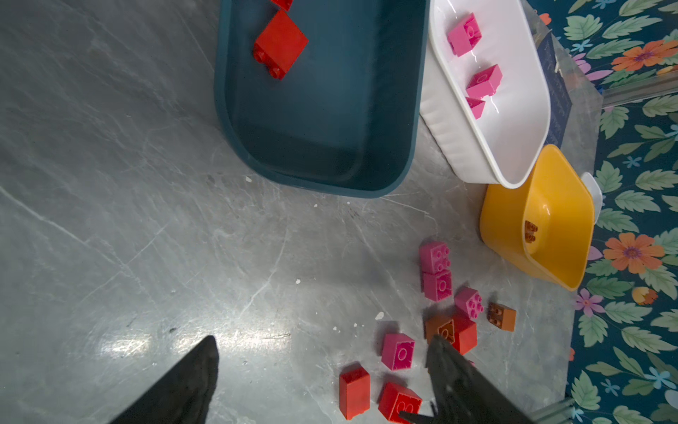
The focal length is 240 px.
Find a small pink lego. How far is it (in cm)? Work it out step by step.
Position in the image: (399, 345)
Edges: (382, 350), (413, 354)
Size in pixels = sqrt((413 - 382)^2 + (354 - 350)^2) = 31 px
Physical size: about 3.8 cm
Distance from the camera = focal length * physical size / size in pixels = 240 * 3.8 / 31 = 29.4 cm
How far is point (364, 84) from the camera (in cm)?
25.7
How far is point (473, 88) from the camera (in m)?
0.33
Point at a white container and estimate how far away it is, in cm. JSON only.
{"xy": [483, 162], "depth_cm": 28.1}
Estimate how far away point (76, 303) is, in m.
0.16
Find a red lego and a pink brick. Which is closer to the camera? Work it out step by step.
Red lego: at (281, 43), depth: about 20.1 cm
Pink brick: at (436, 281), depth: about 29.7 cm
Depths: 20.1 < 29.7
Answer: red lego
